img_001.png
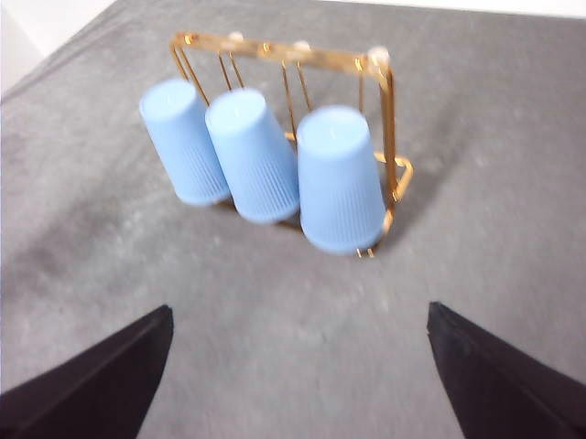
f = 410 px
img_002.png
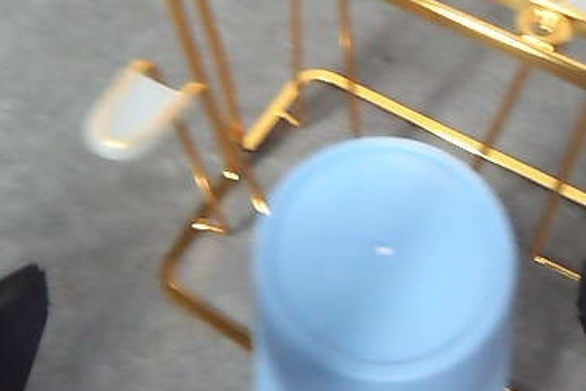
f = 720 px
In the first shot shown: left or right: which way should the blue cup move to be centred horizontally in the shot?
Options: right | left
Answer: right
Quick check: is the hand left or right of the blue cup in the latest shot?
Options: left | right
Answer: left
